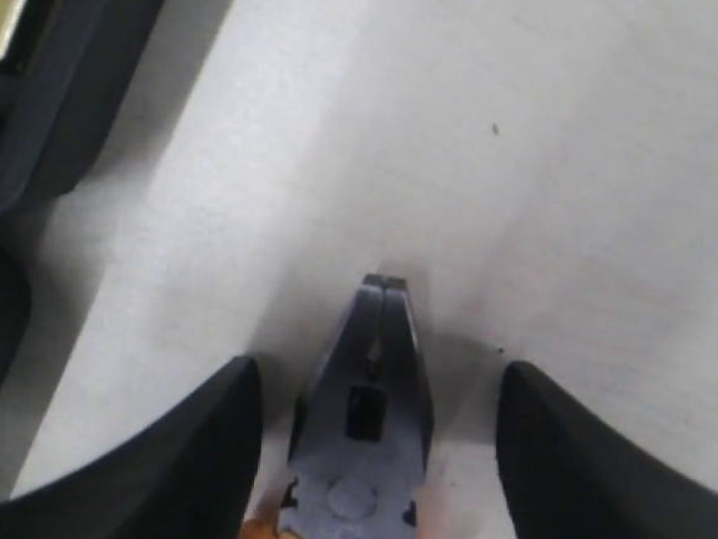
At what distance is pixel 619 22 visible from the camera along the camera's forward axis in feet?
0.349

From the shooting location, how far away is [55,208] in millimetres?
121

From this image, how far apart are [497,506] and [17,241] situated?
114 mm

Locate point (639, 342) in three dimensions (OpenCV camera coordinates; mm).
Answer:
(55, 14, 120)

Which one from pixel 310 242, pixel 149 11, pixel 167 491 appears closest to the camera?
pixel 167 491

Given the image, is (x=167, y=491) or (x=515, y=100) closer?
(x=167, y=491)

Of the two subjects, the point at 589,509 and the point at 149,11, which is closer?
the point at 589,509

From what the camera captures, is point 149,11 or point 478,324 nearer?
point 149,11

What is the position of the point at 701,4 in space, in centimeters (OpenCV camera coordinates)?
(6.0, -4.7, 10.5)

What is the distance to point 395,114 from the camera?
113mm

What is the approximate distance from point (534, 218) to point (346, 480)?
6.1 cm

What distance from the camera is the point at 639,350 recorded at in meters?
0.121

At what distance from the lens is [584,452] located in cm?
8.2

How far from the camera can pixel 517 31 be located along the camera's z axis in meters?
0.108

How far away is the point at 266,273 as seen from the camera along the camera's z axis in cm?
12.1

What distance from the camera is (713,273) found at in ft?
0.381

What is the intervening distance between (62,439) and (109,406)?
14 mm

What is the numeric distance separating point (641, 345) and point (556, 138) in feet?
0.146

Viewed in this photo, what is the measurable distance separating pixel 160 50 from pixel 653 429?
122 millimetres

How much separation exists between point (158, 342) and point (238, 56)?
0.197 ft

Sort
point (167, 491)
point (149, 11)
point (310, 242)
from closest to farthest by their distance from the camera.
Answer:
1. point (167, 491)
2. point (149, 11)
3. point (310, 242)

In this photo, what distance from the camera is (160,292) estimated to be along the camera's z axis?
12.4cm

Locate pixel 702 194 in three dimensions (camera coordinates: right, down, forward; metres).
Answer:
(0.064, -0.014, 0.113)
